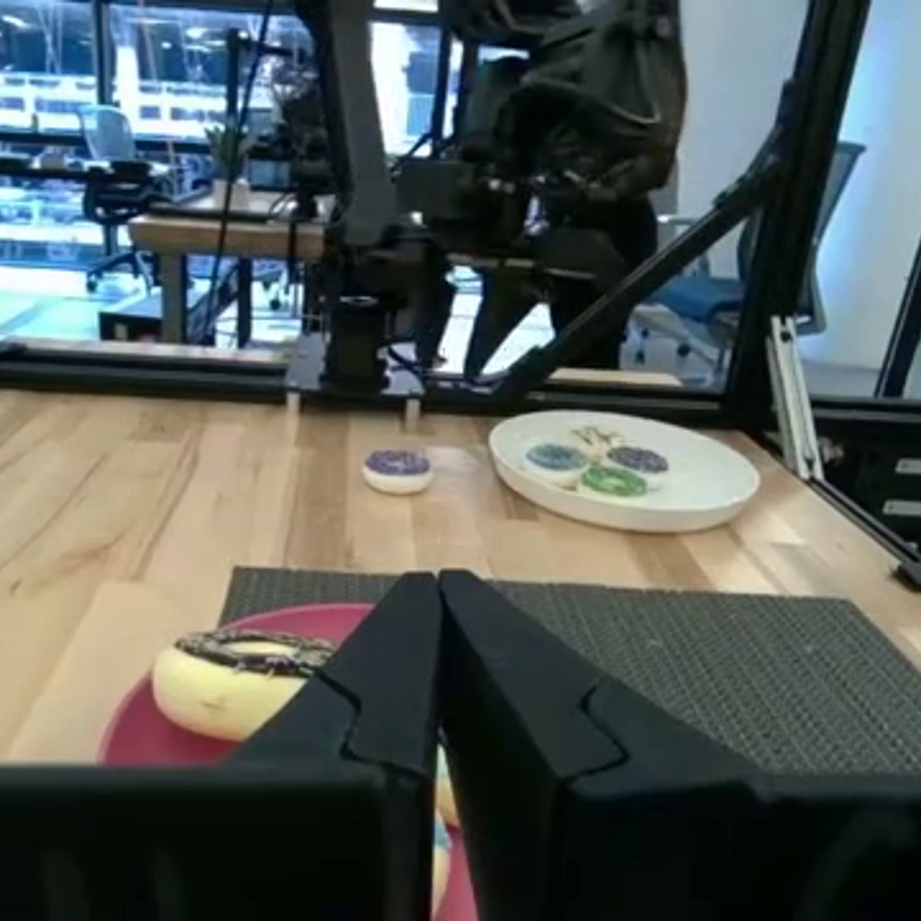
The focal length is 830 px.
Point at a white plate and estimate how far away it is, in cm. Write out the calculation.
Position in the image: (709, 484)
Endpoints: (492, 451), (752, 494)
Apparent size = sqrt((752 - 492)**2 + (494 - 451)**2) = 264 px
Real size ~ 18.5 cm
Depth = focal length * real size / apparent size = 830 * 18.5 / 264 = 58.2 cm
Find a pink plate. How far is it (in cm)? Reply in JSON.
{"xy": [147, 740], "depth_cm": 31.1}
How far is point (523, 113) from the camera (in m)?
0.513
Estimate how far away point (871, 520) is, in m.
0.592
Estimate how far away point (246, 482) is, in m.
0.591
